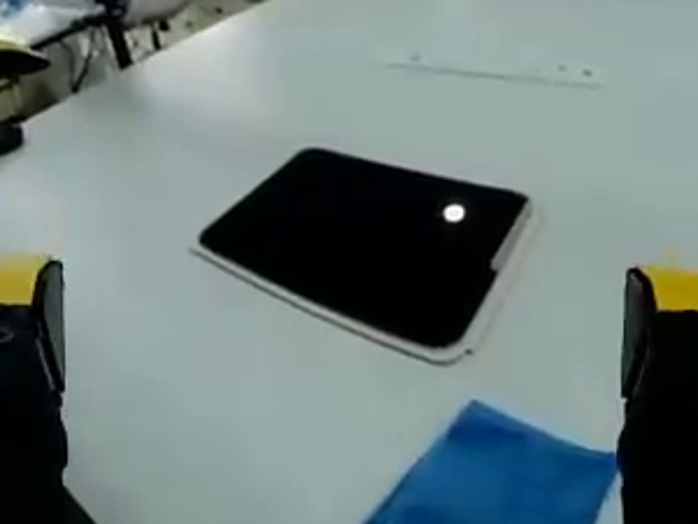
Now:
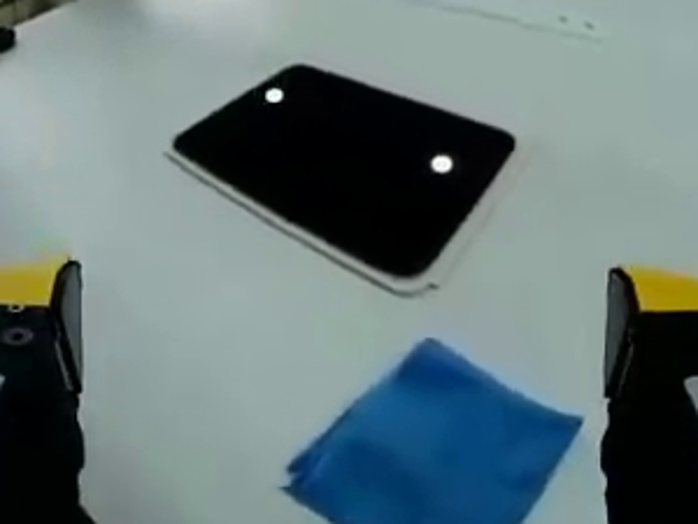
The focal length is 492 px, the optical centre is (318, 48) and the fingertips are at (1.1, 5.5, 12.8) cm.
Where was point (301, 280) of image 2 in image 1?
[340, 362]
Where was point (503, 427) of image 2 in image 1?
[552, 472]
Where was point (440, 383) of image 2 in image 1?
[489, 440]
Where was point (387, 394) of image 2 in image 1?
[440, 458]
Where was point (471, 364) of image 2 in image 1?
[515, 419]
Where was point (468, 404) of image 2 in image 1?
[517, 455]
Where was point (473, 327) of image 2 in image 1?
[512, 385]
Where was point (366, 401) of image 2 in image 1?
[421, 467]
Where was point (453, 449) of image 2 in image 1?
[508, 498]
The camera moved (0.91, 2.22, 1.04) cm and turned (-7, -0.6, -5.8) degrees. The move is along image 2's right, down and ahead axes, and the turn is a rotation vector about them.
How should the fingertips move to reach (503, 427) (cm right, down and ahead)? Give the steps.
In image 1: (552, 472)
Lens distortion: too large to triangulate
Depth ≈ 15.4 cm
Right of the camera ≈ 8.0 cm
Down from the camera ≈ 16.3 cm
From the fingertips = (right, down, depth) - fingertips = (8.0, 16.3, 15.4) - (1.1, 5.5, 12.8) = (6.9, 10.8, 2.6) cm
Would the fingertips close on that exact spot? no
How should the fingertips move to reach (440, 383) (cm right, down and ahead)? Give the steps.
In image 1: (489, 440)
Lens distortion: too large to triangulate
Depth ≈ 18.1 cm
Right of the camera ≈ 5.5 cm
Down from the camera ≈ 15.2 cm
From the fingertips = (right, down, depth) - fingertips = (5.5, 15.2, 18.1) - (1.1, 5.5, 12.8) = (4.4, 9.7, 5.3) cm
Would the fingertips close on that exact spot? no
